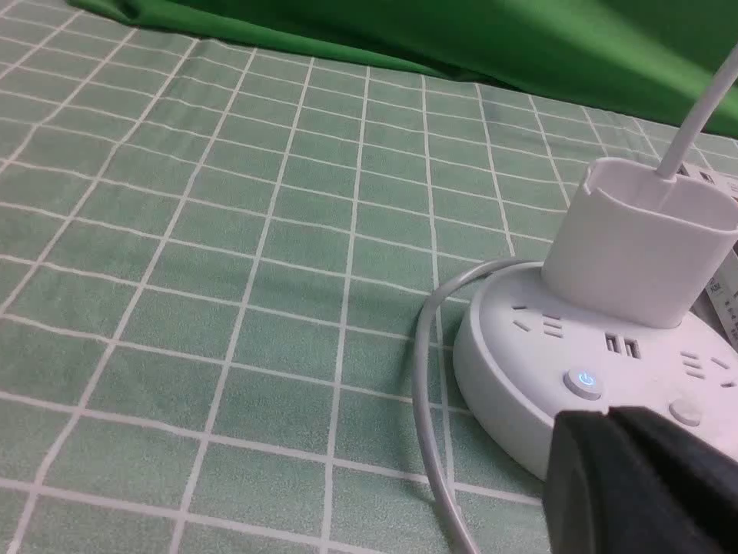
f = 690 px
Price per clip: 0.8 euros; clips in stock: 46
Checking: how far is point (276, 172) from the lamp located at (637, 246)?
I'd say 22.2 cm.
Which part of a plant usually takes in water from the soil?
The roots
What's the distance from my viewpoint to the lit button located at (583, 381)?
About 28.6 cm from the camera.
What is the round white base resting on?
The round white base is on a green cloth with a white grid pattern.
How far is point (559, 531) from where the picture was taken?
I'd say 10.9 cm.
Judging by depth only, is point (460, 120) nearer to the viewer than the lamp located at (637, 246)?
No
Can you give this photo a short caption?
White desk device on a checked cloth
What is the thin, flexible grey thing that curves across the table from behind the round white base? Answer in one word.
Cable
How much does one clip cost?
0.8 euros
